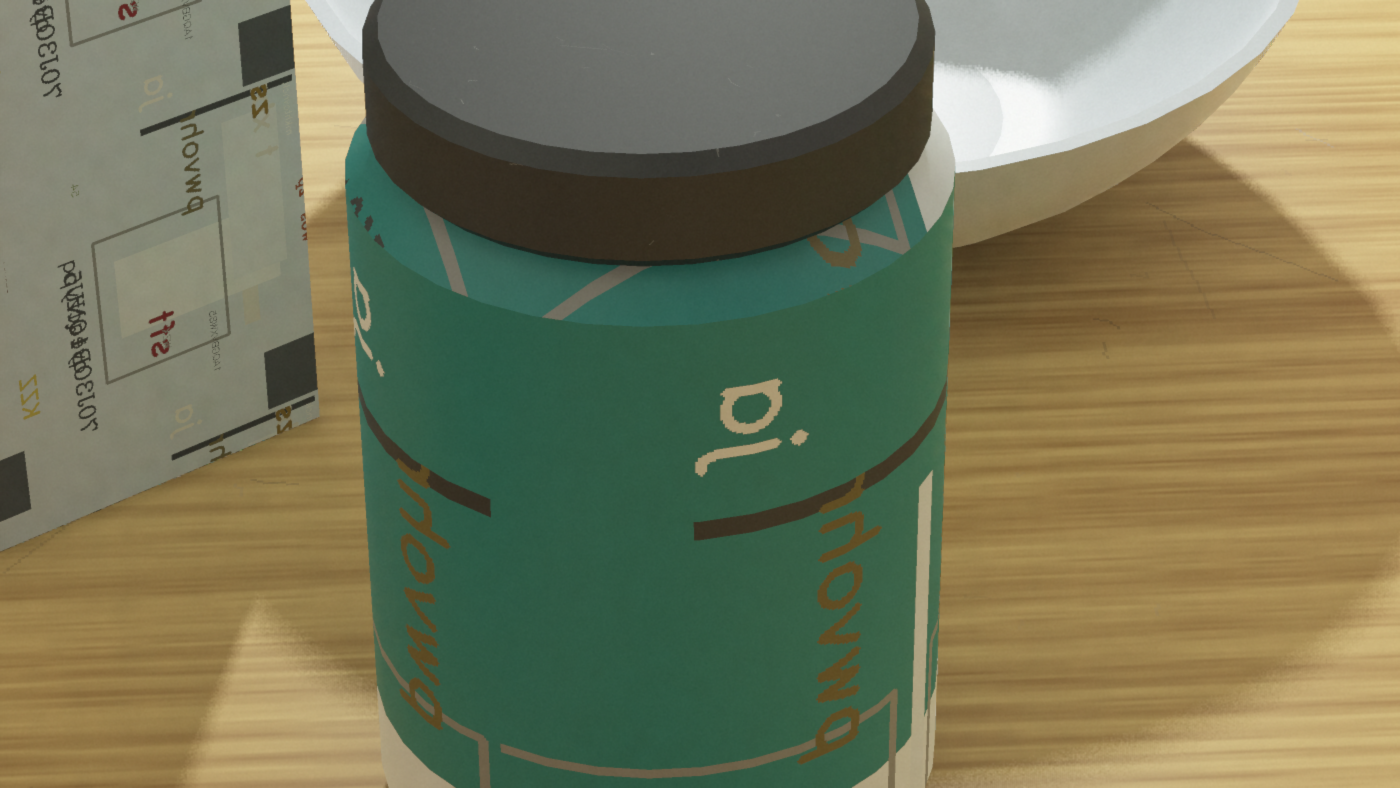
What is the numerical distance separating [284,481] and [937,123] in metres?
0.148

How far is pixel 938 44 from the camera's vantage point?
0.701 metres

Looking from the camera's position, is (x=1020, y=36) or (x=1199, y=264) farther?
(x=1020, y=36)

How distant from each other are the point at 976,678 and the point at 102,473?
13.3cm

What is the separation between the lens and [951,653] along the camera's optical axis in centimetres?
56.3

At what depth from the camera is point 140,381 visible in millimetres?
585

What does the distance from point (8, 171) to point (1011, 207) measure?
0.505 ft

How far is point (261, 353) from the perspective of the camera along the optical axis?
0.598m

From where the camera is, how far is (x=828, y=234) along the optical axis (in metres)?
0.465

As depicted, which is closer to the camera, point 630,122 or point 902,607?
point 630,122

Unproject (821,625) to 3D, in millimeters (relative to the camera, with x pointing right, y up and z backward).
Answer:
(15, -28, -489)

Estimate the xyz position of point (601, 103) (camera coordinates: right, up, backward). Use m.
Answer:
(-0.011, 0.033, -0.460)

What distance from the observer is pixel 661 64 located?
467mm

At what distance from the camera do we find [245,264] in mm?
588

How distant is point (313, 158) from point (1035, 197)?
13.6cm

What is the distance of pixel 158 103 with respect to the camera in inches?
22.21
